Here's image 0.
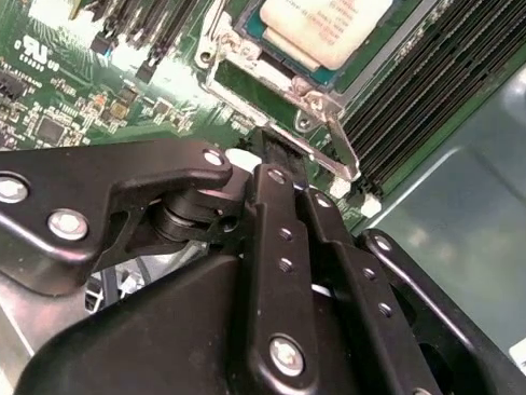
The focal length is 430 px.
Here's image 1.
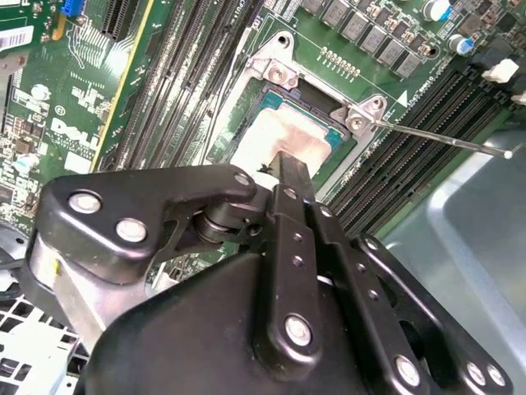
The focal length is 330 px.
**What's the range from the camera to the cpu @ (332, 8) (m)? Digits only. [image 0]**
0.170

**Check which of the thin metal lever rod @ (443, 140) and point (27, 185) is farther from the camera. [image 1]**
point (27, 185)

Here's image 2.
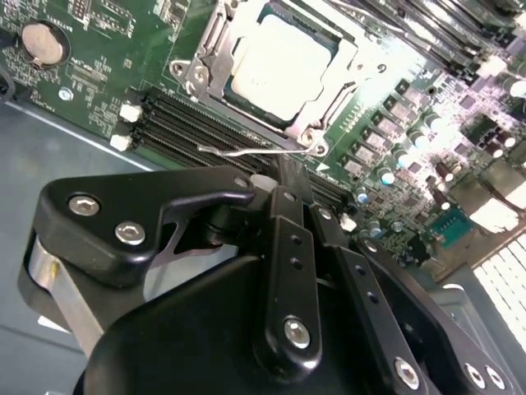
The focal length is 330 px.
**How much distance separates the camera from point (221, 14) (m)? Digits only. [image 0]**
0.174

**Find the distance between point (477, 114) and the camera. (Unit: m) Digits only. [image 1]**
0.162

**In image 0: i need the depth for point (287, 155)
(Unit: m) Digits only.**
0.151

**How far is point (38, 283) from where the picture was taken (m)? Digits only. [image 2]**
0.077

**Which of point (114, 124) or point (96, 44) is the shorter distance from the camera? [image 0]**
point (96, 44)

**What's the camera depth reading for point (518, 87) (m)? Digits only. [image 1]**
0.139

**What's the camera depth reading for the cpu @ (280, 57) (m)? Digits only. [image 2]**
0.164

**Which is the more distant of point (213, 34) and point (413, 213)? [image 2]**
point (413, 213)

